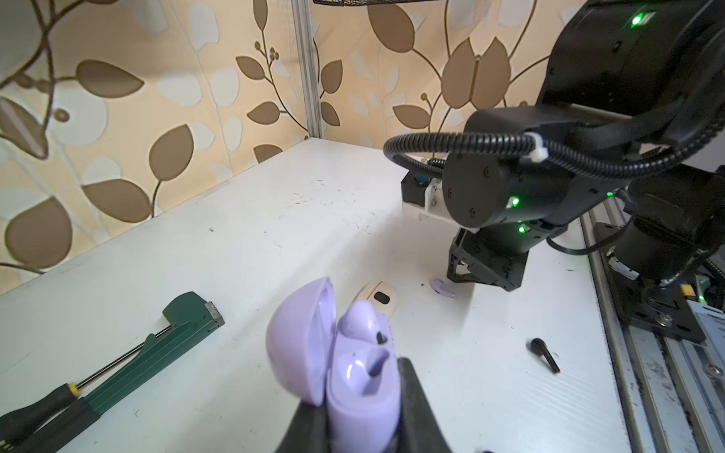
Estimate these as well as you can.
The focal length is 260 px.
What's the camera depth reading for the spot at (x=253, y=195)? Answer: around 53.6 cm
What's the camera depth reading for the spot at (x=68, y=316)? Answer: around 31.8 cm
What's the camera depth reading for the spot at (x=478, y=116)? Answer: around 15.6 cm
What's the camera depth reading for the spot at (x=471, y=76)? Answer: around 59.2 cm
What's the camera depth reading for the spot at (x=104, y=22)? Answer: around 39.1 cm
